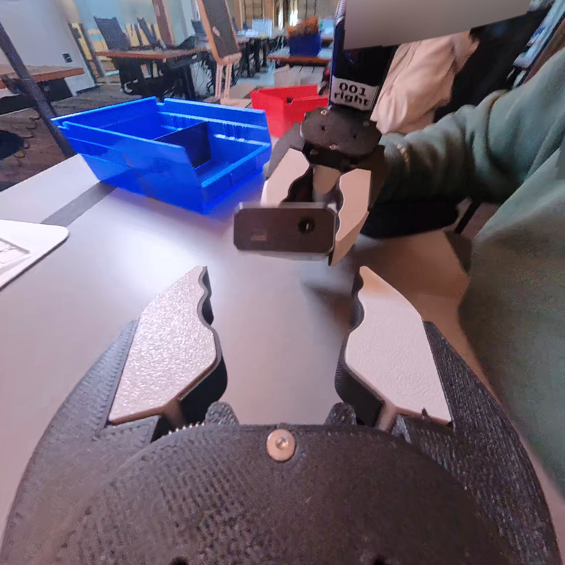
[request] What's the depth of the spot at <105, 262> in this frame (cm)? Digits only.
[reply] 30.3
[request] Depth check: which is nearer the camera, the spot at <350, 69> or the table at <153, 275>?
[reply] spot at <350, 69>
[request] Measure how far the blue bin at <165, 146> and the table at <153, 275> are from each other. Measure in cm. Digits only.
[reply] 16.9
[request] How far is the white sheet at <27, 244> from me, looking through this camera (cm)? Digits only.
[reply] 31.8
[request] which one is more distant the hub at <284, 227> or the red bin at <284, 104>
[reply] red bin
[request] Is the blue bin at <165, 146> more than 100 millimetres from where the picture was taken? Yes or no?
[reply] Yes.
